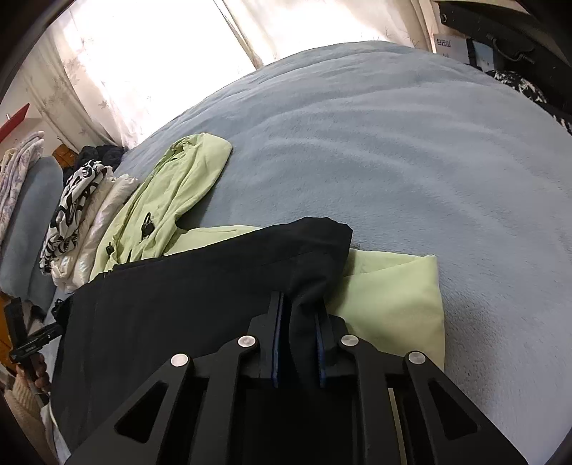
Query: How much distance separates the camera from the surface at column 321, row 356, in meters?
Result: 0.071 m
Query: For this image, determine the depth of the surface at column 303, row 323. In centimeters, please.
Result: 9.3 cm
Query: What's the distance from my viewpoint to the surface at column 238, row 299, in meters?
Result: 0.120 m
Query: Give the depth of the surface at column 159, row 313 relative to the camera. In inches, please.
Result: 5.0 in
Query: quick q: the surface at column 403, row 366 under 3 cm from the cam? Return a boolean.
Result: false
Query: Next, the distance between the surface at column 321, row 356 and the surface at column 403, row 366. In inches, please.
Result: 1.2 in
